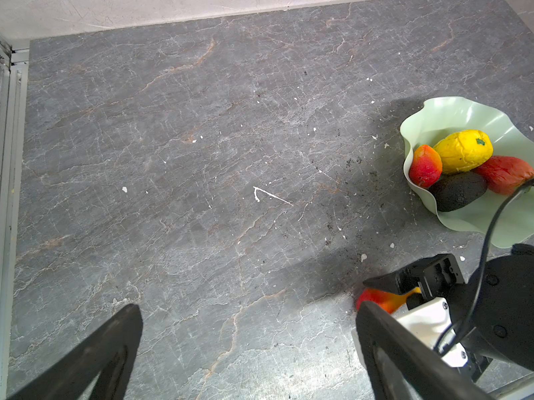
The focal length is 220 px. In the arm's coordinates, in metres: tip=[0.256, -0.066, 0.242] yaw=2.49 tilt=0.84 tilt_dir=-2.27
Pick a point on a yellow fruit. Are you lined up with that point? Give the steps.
Yellow fruit: pixel (465, 149)
Spot straight below the gripper: (239, 297)
Error right in the image: about 0.344 m
Error up in the image: about 0.193 m
Image right, in the arm's axes = (cos(yaw), sin(yaw)) = (cos(2.49), sin(2.49)) = (-0.795, 0.606)
Image up, in the arm's axes = (-sin(yaw), cos(yaw)) = (-0.606, -0.795)
Move = error right * image right + error up * image up = 0.344 * (-0.795, 0.606) + 0.193 * (-0.606, -0.795) = (-0.390, 0.055) m
New position = tip + move = (0.256, -0.066) + (-0.390, 0.055) = (-0.134, -0.011) m
Distance to move = sqrt((-0.390)^2 + 0.055^2) = 0.394 m
Lined up (within 0.02 m)? 0.394 >= 0.02, so no
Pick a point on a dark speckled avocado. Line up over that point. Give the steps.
Dark speckled avocado: pixel (456, 189)
Spot straight below the gripper: (239, 297)
Error right in the image: about 0.336 m
Error up in the image: about 0.141 m
Image right, in the arm's axes = (cos(yaw), sin(yaw)) = (cos(2.49), sin(2.49)) = (-0.795, 0.606)
Image up, in the arm's axes = (-sin(yaw), cos(yaw)) = (-0.606, -0.795)
Move = error right * image right + error up * image up = 0.336 * (-0.795, 0.606) + 0.141 * (-0.606, -0.795) = (-0.353, 0.092) m
New position = tip + move = (0.256, -0.066) + (-0.353, 0.092) = (-0.097, 0.026) m
Distance to move = sqrt((-0.353)^2 + 0.092^2) = 0.365 m
Already lined up (within 0.02 m)? 0.365 >= 0.02, so no
